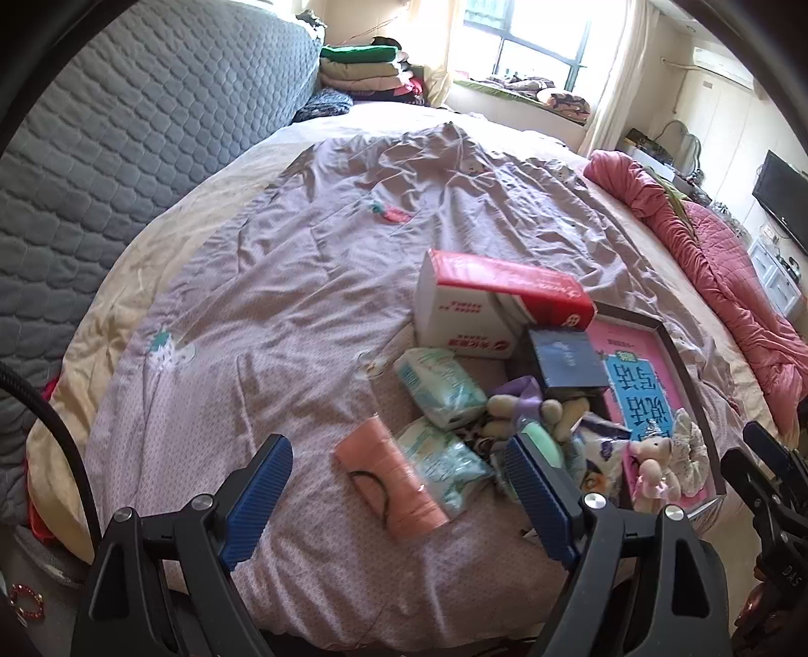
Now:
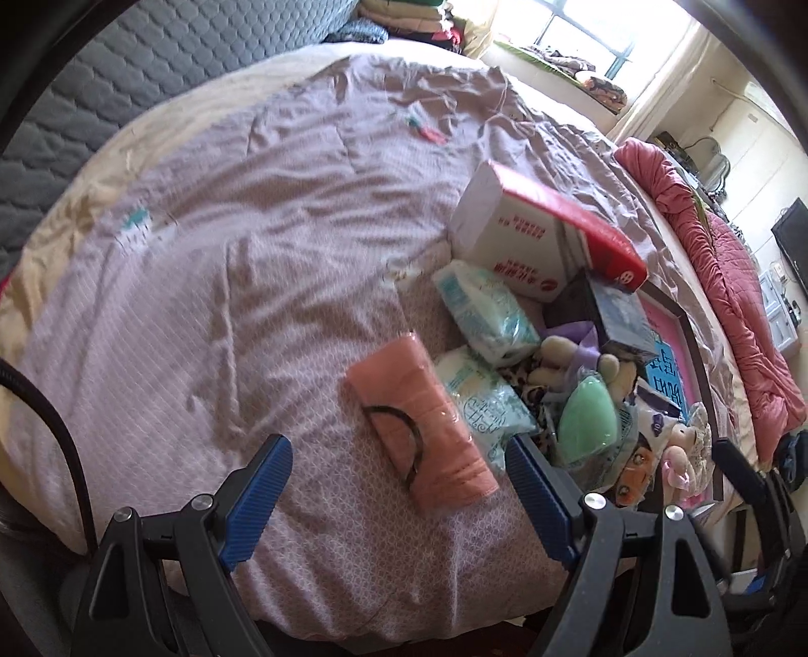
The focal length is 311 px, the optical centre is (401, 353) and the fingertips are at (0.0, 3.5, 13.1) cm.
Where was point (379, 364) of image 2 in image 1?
[355, 441]
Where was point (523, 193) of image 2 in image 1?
[458, 277]
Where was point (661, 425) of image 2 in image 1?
[610, 450]
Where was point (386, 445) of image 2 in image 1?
[366, 497]
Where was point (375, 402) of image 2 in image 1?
[355, 468]
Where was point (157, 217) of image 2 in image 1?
[177, 337]
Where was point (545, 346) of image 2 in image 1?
[489, 405]
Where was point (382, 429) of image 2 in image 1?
[362, 487]
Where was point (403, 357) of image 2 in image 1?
[370, 435]
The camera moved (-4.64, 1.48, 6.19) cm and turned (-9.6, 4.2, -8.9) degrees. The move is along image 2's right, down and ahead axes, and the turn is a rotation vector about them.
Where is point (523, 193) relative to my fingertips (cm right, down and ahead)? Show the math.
Same point in image 1: (458, 277)
Lens distortion: too large to triangulate
Estimated depth ≈ 19.3 cm
Right of the camera ≈ 9.0 cm
Down from the camera ≈ -11.7 cm
Offset = (right, down, depth) − fingertips = (9.0, -11.7, 19.3) − (0.0, 3.5, 13.1) = (9.0, -15.2, 6.2) cm
If I closed now, would that point be between the fingertips? no
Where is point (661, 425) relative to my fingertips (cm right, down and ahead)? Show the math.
Same point in image 1: (610, 450)
Lens distortion: too large to triangulate
Estimated depth ≈ 16.1 cm
Right of the camera ≈ 18.8 cm
Down from the camera ≈ 5.2 cm
Offset = (right, down, depth) − fingertips = (18.8, 5.2, 16.1) − (0.0, 3.5, 13.1) = (18.8, 1.7, 3.0) cm
If I closed now, would that point be between the fingertips? no
